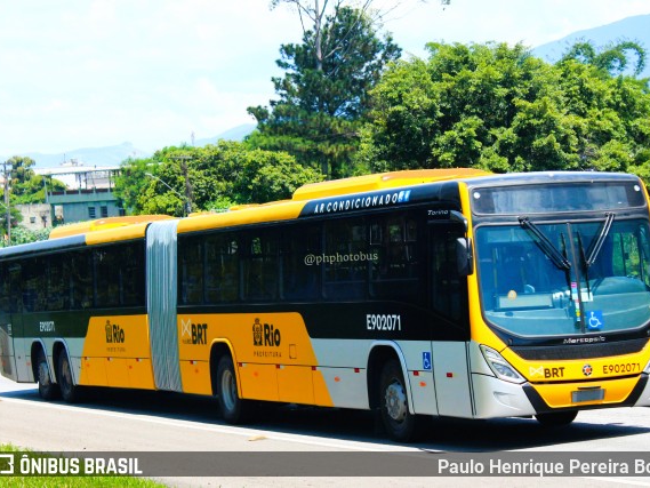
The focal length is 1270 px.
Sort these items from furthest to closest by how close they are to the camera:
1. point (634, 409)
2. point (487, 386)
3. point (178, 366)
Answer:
point (178, 366), point (634, 409), point (487, 386)

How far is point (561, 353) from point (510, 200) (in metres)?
1.76

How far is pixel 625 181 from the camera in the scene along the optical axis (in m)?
14.4

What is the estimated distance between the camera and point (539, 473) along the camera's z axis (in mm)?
11478

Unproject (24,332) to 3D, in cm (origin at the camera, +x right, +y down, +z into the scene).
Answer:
(-646, 189, 2743)

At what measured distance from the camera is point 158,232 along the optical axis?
21976mm

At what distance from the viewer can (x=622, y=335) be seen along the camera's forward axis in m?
13.6

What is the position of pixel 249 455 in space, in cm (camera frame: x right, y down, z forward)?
(-85, 239, 1442)

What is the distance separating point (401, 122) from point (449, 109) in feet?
7.47

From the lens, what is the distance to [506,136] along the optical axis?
5516cm

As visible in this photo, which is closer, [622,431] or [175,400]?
[622,431]

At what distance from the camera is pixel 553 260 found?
44.6 feet

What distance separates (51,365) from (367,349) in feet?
40.6

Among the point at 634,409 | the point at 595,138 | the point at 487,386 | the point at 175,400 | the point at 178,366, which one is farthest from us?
the point at 595,138

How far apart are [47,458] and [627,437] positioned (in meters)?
6.33

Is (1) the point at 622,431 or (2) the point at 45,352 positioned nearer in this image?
(1) the point at 622,431

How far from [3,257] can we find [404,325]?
16.1 m

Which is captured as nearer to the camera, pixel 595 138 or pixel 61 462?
pixel 61 462

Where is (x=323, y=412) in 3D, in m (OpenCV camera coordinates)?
(-0.02, 2.74, 20.77)

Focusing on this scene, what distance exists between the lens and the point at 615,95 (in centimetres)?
7369

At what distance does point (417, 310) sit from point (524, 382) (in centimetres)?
172

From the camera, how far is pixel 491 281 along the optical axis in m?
13.4

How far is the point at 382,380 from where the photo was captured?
15.3 m
